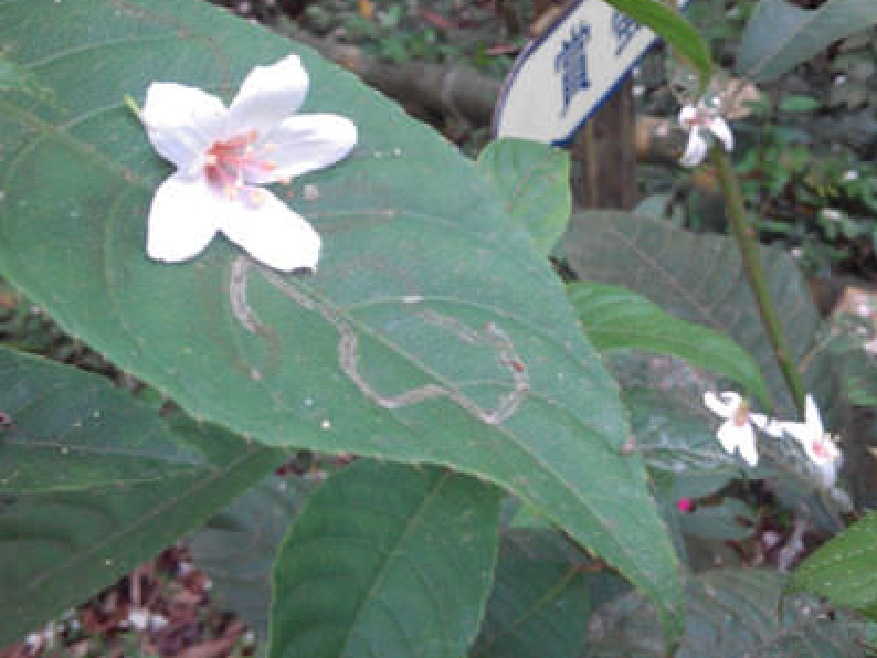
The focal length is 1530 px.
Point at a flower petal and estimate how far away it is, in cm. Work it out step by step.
Position in the image: (305, 146)
Opposite edges: (246, 175), (354, 124)
Span in the image = √((354 - 246)² + (175 - 124)²) = 119 px
Physical span ≈ 2.4 cm
Depth = focal length × physical span / span in the image = 1530 × 2.4 / 119 = 30.9 cm
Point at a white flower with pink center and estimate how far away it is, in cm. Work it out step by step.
Position in the image: (239, 166)
Opposite edges: (168, 261), (305, 71)
Span in the image = √((305 - 168)² + (261 - 71)²) = 234 px
Physical span ≈ 4.5 cm
Depth = focal length × physical span / span in the image = 1530 × 4.5 / 234 = 29.4 cm
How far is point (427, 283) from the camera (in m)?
0.285
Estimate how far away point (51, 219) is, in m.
0.274
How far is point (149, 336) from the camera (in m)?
0.266
